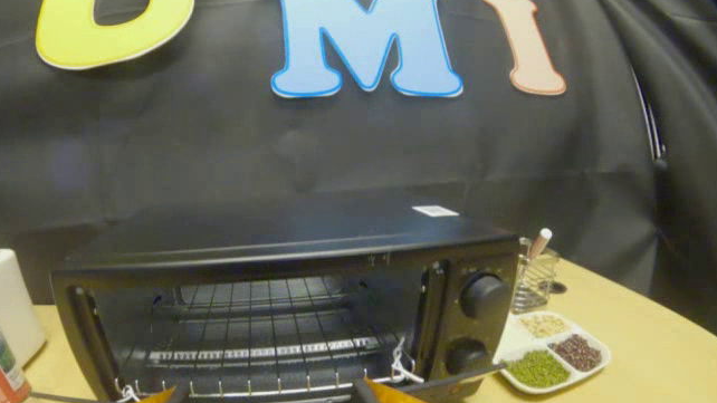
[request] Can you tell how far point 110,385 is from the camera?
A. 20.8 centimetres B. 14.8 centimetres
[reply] A.
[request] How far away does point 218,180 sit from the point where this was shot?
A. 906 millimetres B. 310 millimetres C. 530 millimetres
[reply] C.
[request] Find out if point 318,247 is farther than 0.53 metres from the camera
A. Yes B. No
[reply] B.
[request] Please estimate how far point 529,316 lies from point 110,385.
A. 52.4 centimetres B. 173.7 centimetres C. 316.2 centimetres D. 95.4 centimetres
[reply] A.
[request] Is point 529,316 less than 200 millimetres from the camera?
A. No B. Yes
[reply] A.
